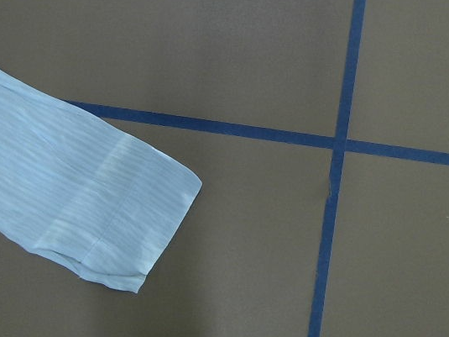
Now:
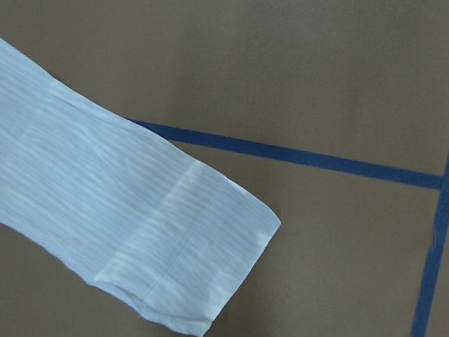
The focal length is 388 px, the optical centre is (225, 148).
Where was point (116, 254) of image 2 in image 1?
[54, 222]
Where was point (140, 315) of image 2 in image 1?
[79, 276]
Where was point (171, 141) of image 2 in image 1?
[103, 118]
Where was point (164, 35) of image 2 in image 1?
[94, 24]
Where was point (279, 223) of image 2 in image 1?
[200, 184]
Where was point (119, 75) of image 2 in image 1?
[53, 60]
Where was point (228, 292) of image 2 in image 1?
[159, 249]
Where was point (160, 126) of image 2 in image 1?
[93, 105]
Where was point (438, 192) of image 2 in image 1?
[331, 150]
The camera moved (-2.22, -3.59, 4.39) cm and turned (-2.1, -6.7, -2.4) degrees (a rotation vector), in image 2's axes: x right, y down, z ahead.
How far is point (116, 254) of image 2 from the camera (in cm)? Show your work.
Same point in image 1: (54, 222)
Lens distortion: small
Without the rotation = (54, 222) rotated by (2.1, 6.7, 2.4) degrees = (104, 199)
Parallax in y = 199 - 254 = -55 px
Pixels from centre = 199 - 148 = 51 px
Depth = (focal length · move down - pixels from centre · move ahead) / parallax = (388 · (-3.59) - 51 · 4.39) / (-55) = (-1392.92 - 223.89) / (-55) = -1616.81 / (-55) = 29.4 cm
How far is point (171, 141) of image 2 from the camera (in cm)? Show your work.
Same point in image 1: (103, 118)
Lens distortion: small
Without the rotation = (103, 118) rotated by (2.1, 6.7, 2.4) degrees = (153, 101)
Parallax in y = 101 - 141 = -40 px
Pixels from centre = 101 - 148 = -47 px
Depth = (focal length · move down - pixels from centre · move ahead) / parallax = (388 · (-3.59) - (-47) · 4.39) / (-40) = (-1392.92 - (-206.33)) / (-40) = -1186.59 / (-40) = 29.7 cm
